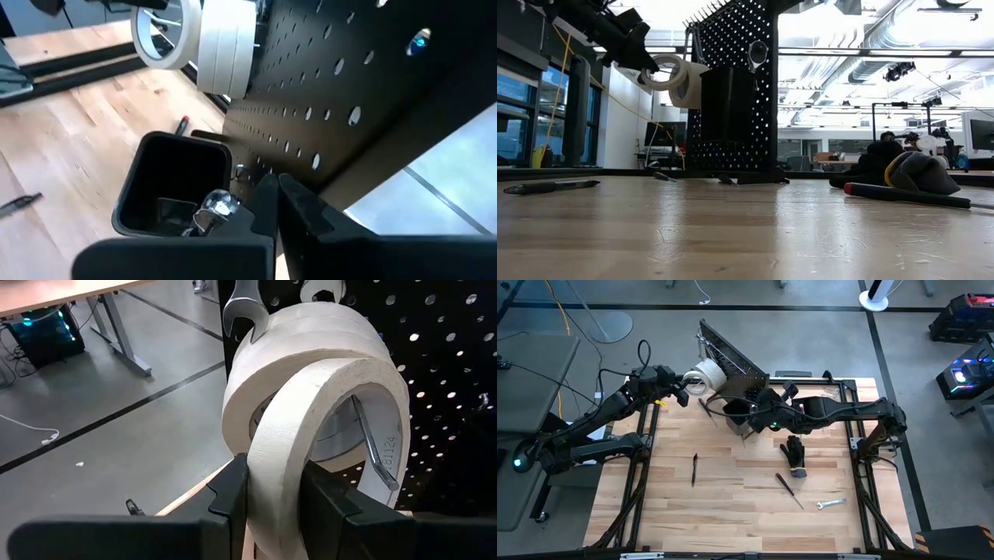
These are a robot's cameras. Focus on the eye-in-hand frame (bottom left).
Q: From the hand camera, give the peg board near (449, 372)'s vertical offset from the gripper centerline.
A: On the wrist cam picture, the peg board near (449, 372) is away from where the fingers aim, vertically, by 25 mm up.
Q: Need the left-right offset of the peg board near (449, 372) wrt the fingertips.
A: The sideways correction needed to align the end effector with the peg board near (449, 372) is 146 mm to the right.
Q: If I'm looking through this camera, how far away is the peg board near (449, 372)?
A: The peg board near (449, 372) sits 195 mm from the camera.
